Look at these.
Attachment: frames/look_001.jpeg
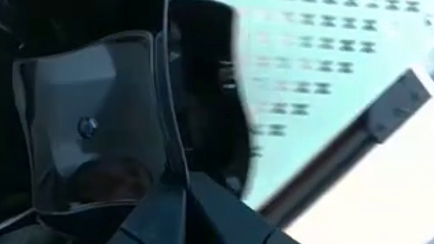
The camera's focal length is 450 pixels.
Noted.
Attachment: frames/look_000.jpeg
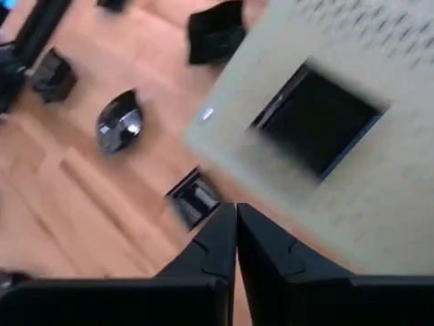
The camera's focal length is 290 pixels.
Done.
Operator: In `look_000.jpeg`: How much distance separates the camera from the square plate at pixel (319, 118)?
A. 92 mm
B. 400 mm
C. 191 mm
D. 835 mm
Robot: C.
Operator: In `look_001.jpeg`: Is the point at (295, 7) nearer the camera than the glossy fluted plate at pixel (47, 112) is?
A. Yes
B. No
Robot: B.
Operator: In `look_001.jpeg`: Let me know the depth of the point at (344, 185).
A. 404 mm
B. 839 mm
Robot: A.
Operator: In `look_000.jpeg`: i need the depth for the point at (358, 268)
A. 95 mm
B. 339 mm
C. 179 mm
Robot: C.
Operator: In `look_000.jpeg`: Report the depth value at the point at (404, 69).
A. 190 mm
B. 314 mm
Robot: A.
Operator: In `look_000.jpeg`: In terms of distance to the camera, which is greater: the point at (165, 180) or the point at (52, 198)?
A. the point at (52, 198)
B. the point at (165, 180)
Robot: A.
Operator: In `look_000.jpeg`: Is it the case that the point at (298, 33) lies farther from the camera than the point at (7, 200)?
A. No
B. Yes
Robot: A.
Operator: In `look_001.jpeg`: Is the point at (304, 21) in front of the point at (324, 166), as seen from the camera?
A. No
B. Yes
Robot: B.
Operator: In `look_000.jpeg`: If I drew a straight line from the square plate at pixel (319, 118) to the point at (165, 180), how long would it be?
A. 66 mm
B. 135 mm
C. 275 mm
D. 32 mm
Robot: C.
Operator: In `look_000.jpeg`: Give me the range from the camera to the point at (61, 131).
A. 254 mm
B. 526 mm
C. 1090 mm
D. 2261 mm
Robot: B.
